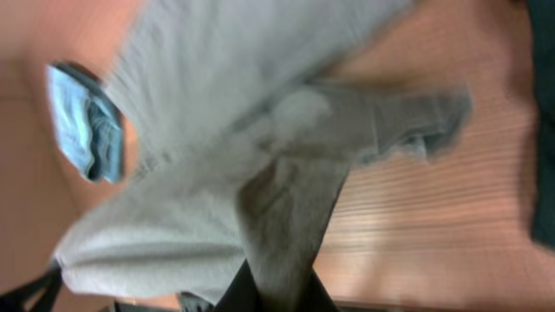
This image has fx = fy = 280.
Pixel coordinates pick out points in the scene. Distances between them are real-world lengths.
distance from the point at (x=409, y=80) to the point at (x=528, y=153)?
124 millimetres

Tell me if the point at (x=17, y=198) is beyond 310 millimetres from the camera. Reply YES or NO.
YES

Please tell me the depth of the point at (x=528, y=153) as seen from the camera.
253 millimetres

Depth of the point at (x=287, y=285) from the viewer?
66 millimetres

hey which is further back, the point at (x=379, y=269) or the point at (x=397, y=74)
the point at (x=379, y=269)

